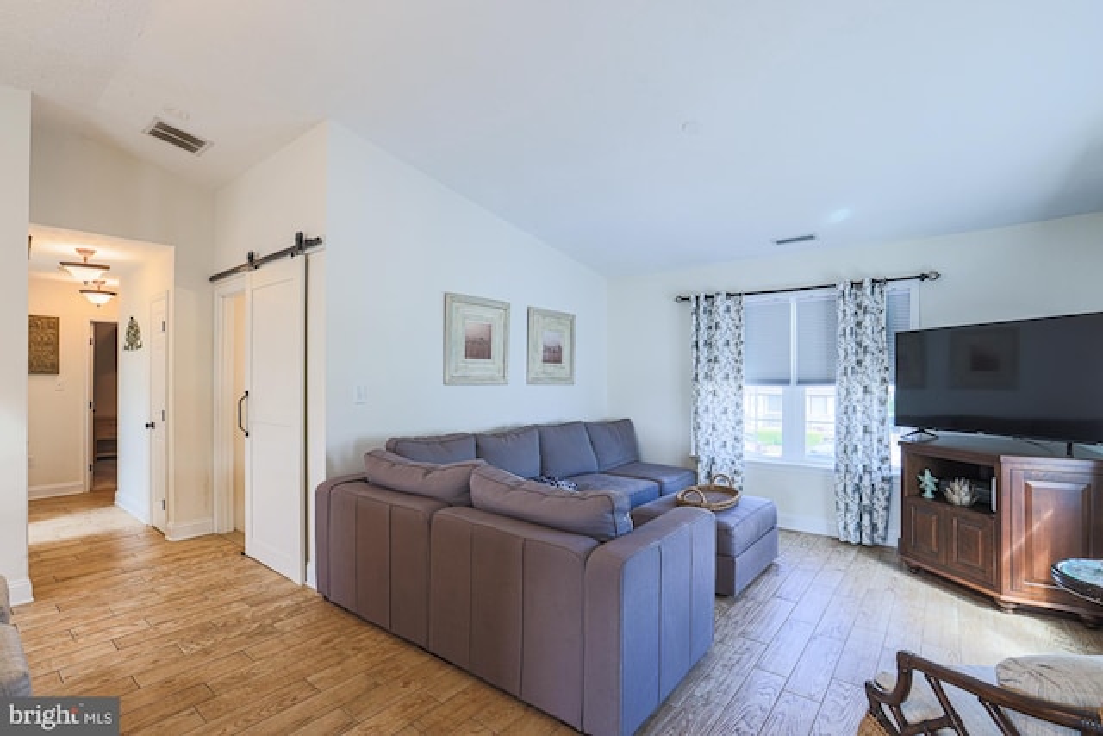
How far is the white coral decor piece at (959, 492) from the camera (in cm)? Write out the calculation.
Endpoints: (942, 492), (976, 492)
Real size: about 22.0 cm
Size in pixels = 976 - 942 = 34 px
Focal length: about 510 px
Depth = focal length * real size / size in pixels = 510 * 22.0 / 34 = 330.0 cm
